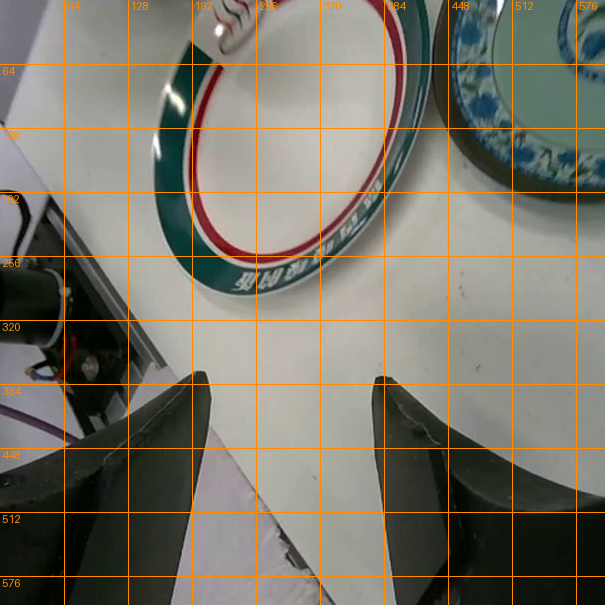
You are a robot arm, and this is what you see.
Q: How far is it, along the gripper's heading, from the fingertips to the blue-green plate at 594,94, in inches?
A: 4.6 inches
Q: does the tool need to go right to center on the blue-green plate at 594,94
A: Yes
